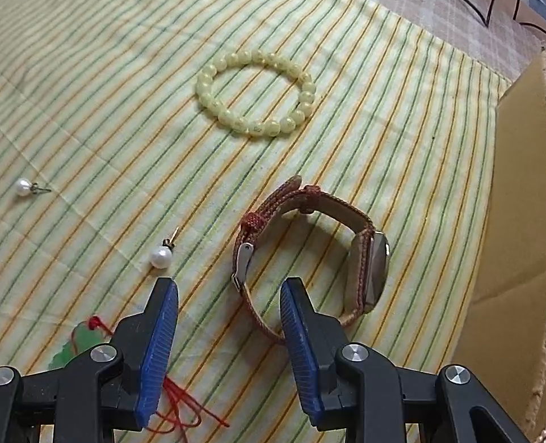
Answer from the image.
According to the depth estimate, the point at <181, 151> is 0.151 m from the camera.
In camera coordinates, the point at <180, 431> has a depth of 0.112 m.
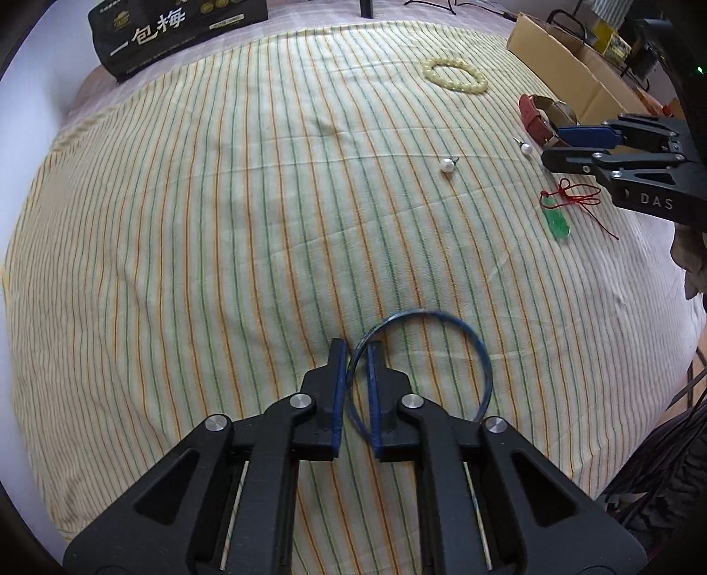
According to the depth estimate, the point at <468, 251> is 0.130 m from the camera.
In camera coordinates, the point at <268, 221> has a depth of 0.129 m.
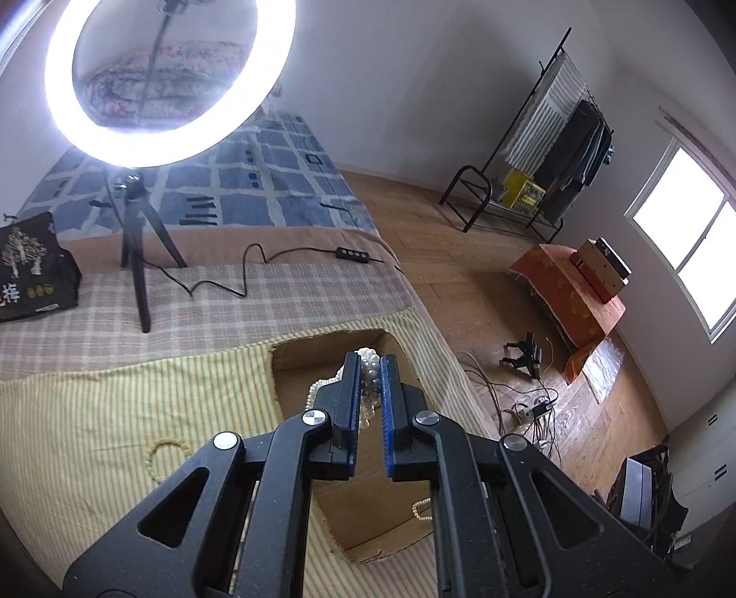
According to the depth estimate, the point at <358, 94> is 1.289 m from the camera.
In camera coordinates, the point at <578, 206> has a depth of 2.209 m.
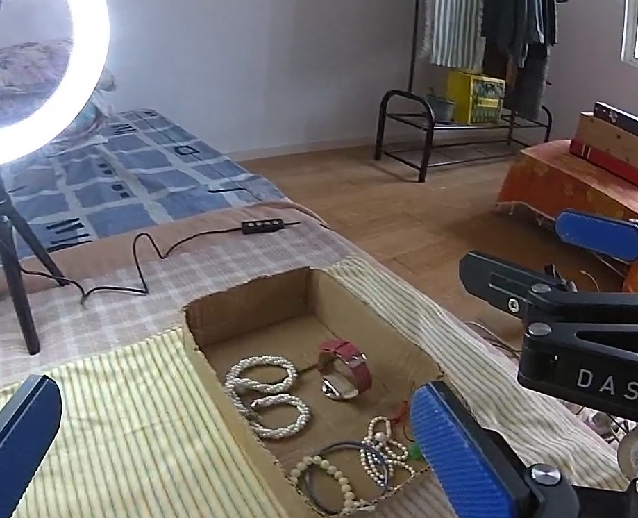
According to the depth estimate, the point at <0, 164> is 0.345 m from the camera.
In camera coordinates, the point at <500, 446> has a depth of 0.086 m.
